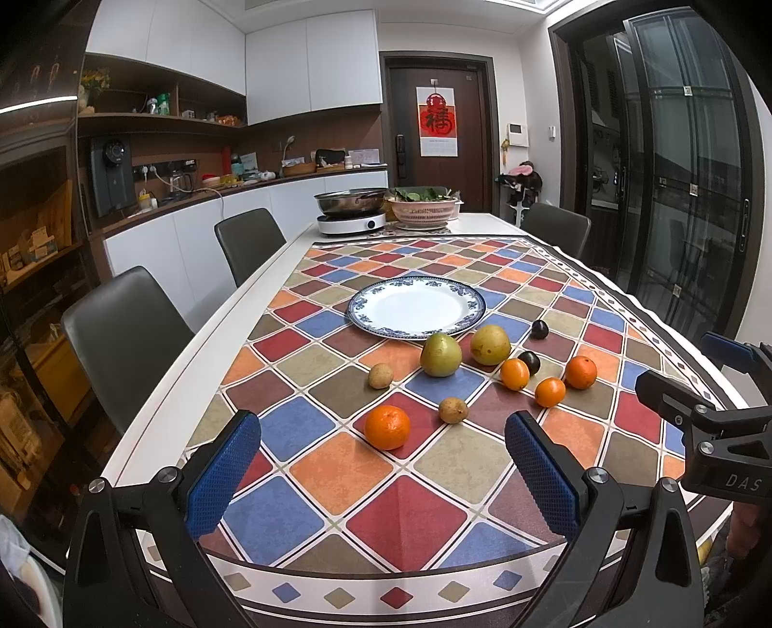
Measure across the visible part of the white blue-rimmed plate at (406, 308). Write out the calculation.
True size ~ 21.5 cm
Edges: (348, 308), (485, 308)
Apparent size = 485 - 348 = 137 px
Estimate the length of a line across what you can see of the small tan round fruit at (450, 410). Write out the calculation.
True size ~ 2.8 cm
Edges: (438, 410), (468, 410)
Apparent size = 468 - 438 = 30 px
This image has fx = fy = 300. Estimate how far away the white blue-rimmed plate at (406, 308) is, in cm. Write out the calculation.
Depth = focal length * true size / apparent size = 300 * 21.5 / 137 = 47.1 cm
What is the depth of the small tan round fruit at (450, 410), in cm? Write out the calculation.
Depth = focal length * true size / apparent size = 300 * 2.8 / 30 = 28.0 cm
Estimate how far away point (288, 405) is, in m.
0.303
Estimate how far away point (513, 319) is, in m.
0.428
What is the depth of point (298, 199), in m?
1.977
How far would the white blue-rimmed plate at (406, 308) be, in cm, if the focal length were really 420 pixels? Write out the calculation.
Depth = focal length * true size / apparent size = 420 * 21.5 / 137 = 65.9 cm
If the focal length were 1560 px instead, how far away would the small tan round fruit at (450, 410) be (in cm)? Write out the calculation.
Depth = focal length * true size / apparent size = 1560 * 2.8 / 30 = 145.6 cm
